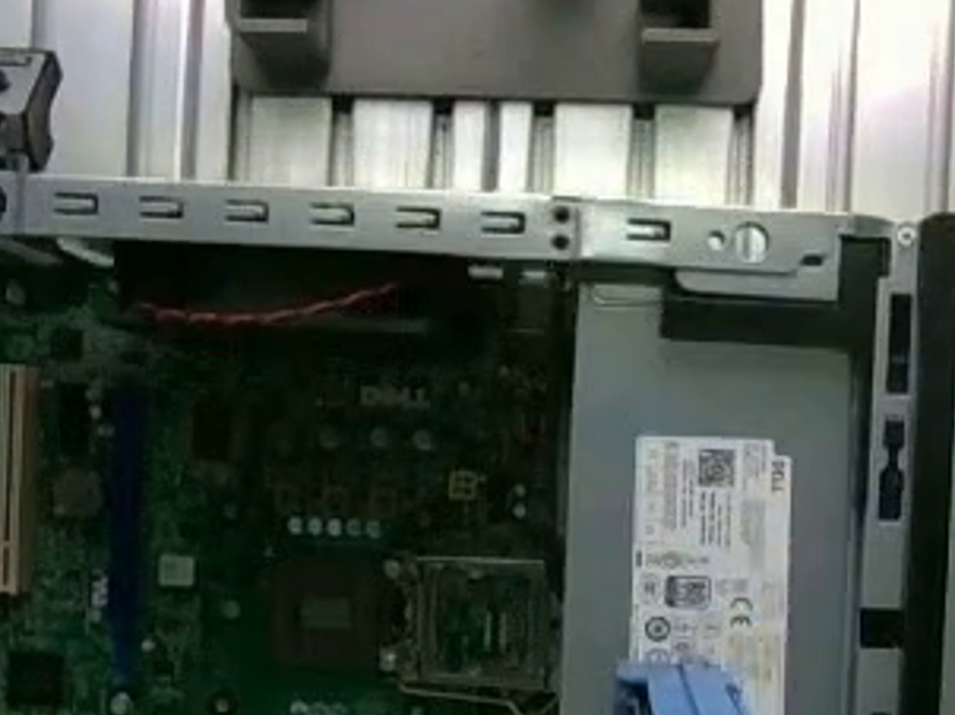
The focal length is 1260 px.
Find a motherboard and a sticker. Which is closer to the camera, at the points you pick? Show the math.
Motherboard: pixel (241, 567), depth ≈ 47.6 cm
Sticker: pixel (713, 498), depth ≈ 34.1 cm
Depths: 34.1 < 47.6
Closer to the camera: sticker
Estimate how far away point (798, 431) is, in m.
0.341
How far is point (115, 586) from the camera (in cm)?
47.2
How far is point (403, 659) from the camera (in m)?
0.477
